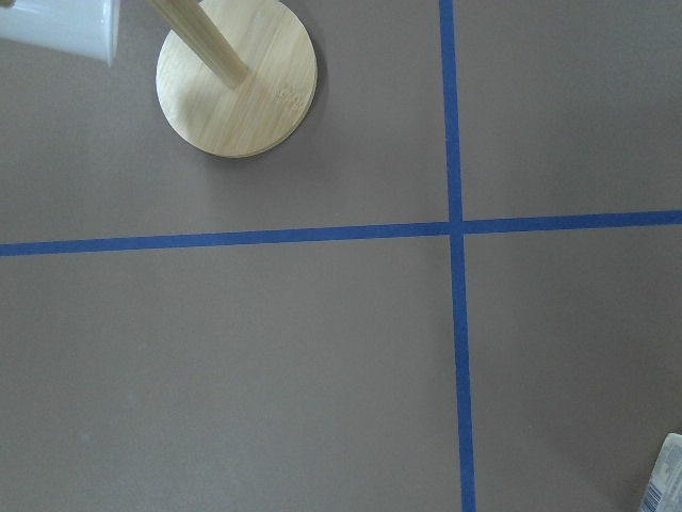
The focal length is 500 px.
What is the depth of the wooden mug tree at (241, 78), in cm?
39.9
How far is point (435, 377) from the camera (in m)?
0.369
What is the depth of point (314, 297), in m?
0.381
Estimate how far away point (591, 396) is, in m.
0.354
